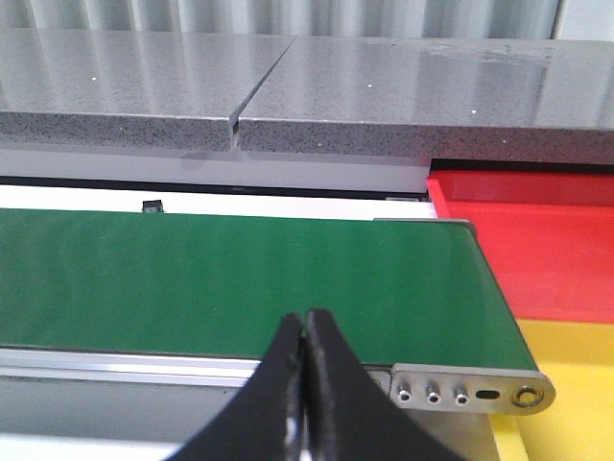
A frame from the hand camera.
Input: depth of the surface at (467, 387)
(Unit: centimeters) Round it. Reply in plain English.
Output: In camera coordinates, the surface at (467, 387) has a depth of 24 centimeters.
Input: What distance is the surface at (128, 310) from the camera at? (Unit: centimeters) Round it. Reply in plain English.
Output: Along the camera's viewing axis, the surface at (128, 310) is 28 centimeters out.
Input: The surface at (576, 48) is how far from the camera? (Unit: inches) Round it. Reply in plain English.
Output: Looking through the camera, the surface at (576, 48) is about 35 inches away.
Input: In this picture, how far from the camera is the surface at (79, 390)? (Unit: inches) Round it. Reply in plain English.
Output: In camera coordinates, the surface at (79, 390) has a depth of 10 inches.
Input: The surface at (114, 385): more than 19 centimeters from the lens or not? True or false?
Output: true
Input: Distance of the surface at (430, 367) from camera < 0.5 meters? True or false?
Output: true
